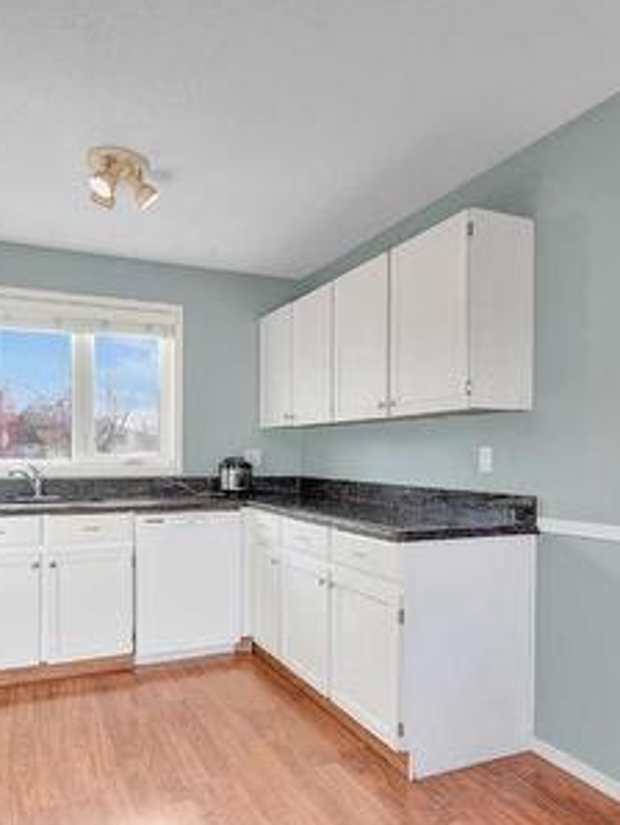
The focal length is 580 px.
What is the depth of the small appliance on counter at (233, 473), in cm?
376.2
